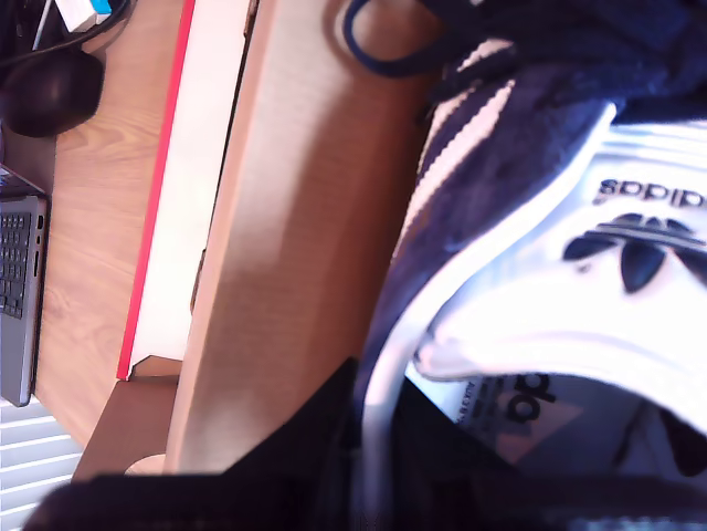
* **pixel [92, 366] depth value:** 45.8 centimeters
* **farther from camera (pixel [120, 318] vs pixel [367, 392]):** Pixel [120, 318]
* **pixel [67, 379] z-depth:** 49.0 centimeters
